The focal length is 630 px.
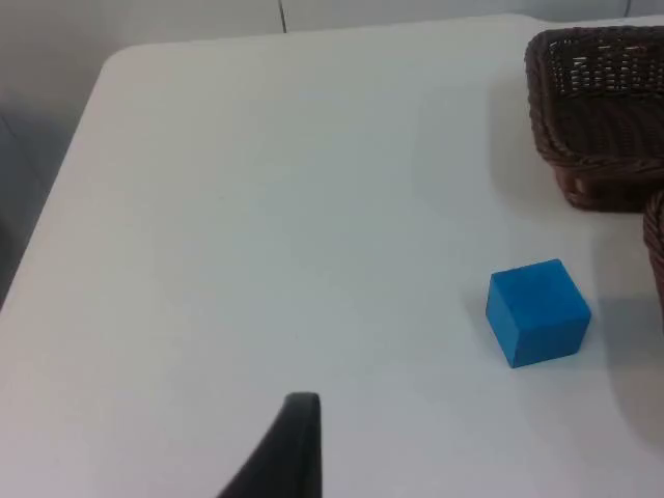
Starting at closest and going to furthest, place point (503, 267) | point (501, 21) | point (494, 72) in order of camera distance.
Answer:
point (503, 267) < point (494, 72) < point (501, 21)

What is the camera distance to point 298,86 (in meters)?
0.69

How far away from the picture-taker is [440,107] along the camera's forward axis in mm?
641

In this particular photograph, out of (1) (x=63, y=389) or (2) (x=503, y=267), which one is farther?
(2) (x=503, y=267)

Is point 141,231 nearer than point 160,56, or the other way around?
point 141,231

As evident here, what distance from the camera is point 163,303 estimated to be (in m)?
0.51

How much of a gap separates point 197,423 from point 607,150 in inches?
16.01

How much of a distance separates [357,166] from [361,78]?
0.14 meters

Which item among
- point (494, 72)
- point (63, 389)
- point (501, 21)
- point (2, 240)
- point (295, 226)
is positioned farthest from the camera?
point (2, 240)

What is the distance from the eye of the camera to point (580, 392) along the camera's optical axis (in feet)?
1.41

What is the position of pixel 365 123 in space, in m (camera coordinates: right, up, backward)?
(0.029, 0.136, -0.635)

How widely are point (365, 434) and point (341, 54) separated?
18.00 inches

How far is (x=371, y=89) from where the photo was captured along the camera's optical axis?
0.67 meters

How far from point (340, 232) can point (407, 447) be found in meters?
0.20

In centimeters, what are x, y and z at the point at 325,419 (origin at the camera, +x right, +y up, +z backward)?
(-0.8, -10.8, -43.1)

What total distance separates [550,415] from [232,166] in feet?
1.18

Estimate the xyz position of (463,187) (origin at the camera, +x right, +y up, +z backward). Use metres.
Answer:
(0.112, 0.065, -0.564)

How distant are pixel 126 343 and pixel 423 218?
261 mm

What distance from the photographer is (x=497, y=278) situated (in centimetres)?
43.6

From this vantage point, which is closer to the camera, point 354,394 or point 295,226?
point 354,394

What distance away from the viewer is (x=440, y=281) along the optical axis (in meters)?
0.50

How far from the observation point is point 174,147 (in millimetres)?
634

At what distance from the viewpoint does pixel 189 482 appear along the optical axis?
1.346 feet
